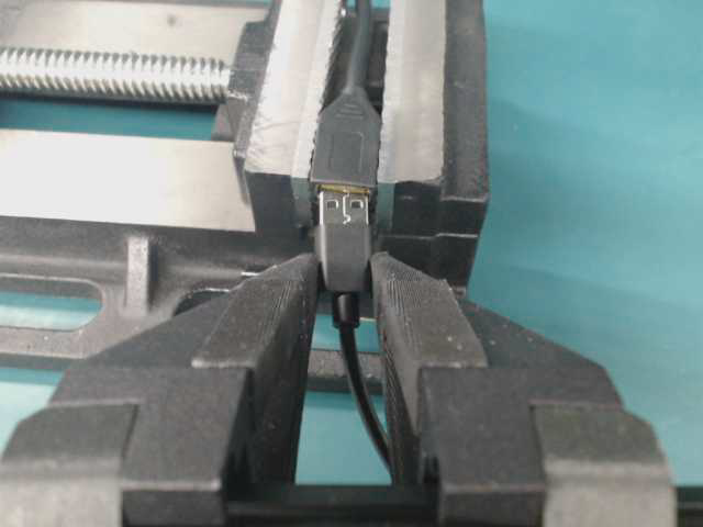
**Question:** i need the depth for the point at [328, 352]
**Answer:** 20.3 cm

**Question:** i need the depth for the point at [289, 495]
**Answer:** 7.9 cm

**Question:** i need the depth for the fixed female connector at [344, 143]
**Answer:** 18.4 cm

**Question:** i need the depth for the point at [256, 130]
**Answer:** 18.7 cm

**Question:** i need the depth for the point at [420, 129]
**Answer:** 19.1 cm

